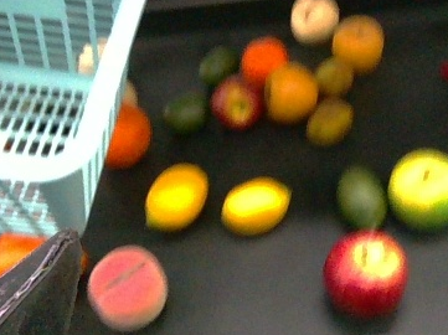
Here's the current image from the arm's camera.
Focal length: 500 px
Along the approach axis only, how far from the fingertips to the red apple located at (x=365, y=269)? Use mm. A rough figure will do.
~271 mm
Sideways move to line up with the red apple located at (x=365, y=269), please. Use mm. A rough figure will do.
right: 103 mm
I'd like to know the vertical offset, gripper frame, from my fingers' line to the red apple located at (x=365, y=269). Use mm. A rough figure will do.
down: 275 mm
